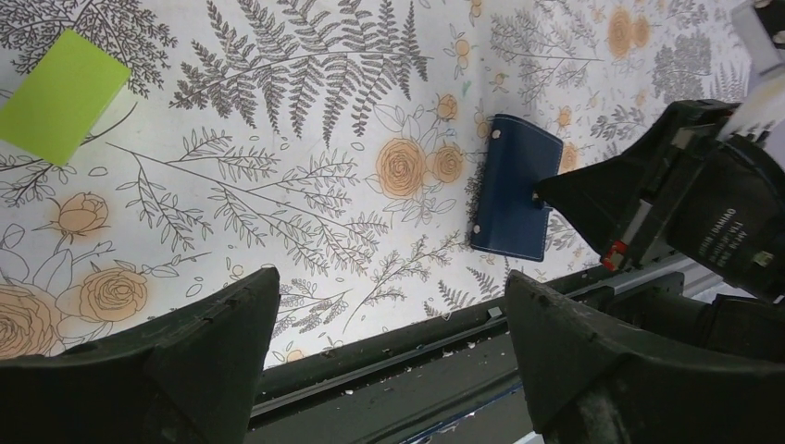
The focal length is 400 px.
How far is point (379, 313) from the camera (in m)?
0.273
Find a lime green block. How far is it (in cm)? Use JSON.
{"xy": [60, 92], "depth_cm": 15.5}
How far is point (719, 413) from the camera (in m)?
0.052
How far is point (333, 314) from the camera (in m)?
0.254
